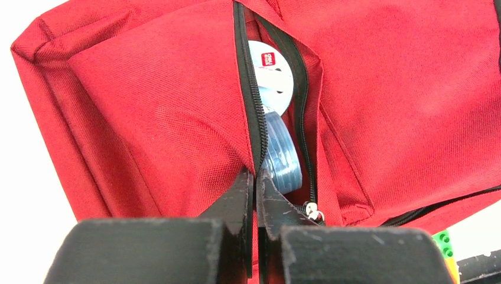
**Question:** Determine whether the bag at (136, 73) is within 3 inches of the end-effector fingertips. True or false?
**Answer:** False.

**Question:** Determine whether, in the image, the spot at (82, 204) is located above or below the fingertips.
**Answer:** Below.

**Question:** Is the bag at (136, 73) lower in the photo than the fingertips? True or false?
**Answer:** False.

